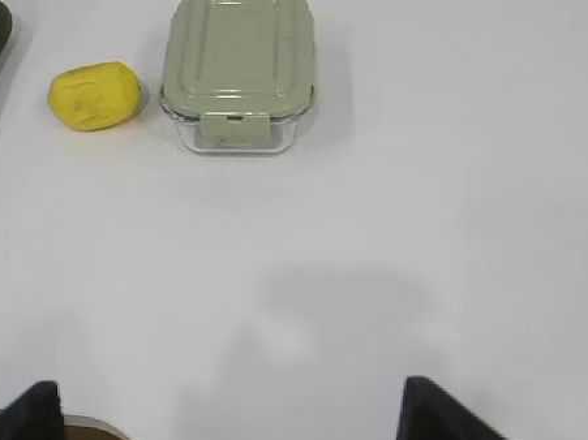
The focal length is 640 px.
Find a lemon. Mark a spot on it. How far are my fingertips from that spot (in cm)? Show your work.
Where the fingertips would meet: at (227, 422), depth: about 12.1 cm
Lemon: at (93, 96), depth: about 47.0 cm
Ahead = object depth - fingertip depth = 47.0 - 12.1 = 34.9 cm
Right of the fingertips: about -10.2 cm
Down from the fingertips: about -16.6 cm
Total distance = sqrt(ahead^2 + right^2 + down^2) = sqrt(34.9^2 + (-10.2)^2 + (-16.6)^2) = 40.0 cm
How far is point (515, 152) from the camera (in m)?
0.465
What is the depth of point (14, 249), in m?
0.438
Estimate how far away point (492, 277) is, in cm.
40.8
